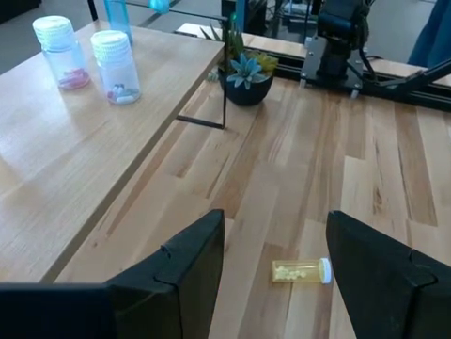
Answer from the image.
In standard pixel coordinates, does the pale yellow bottle at (292, 271) have a smaller x-coordinate than the white cap at (54, 31)?
No
After the wrist spins the camera 360 degrees about its viewing axis, where does the white-capped bottle at (111, 42) appear, left or right?
Left
If the camera were centred on the white-capped bottle at (111, 42) and should pan to centre the pale yellow bottle at (292, 271), which pan direction would be an error, left or right?
Left
Compared with the pale yellow bottle at (292, 271), does the white cap at (54, 31) have more room between it and the photo's top edge?
No
Suppose the camera faces due south. Is the green plant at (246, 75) on the east or west side of the white cap at (54, 31)?
West
